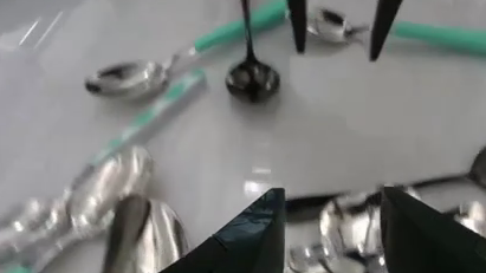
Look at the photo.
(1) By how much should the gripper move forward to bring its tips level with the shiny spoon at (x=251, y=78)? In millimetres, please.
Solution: In the pointing direction, the distance still to close between the jaws and the shiny spoon at (x=251, y=78) is 170 millimetres.
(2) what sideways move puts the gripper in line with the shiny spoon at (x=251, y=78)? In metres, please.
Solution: The left-right offset of the shiny spoon at (x=251, y=78) with respect to the end effector is 0.040 metres left.
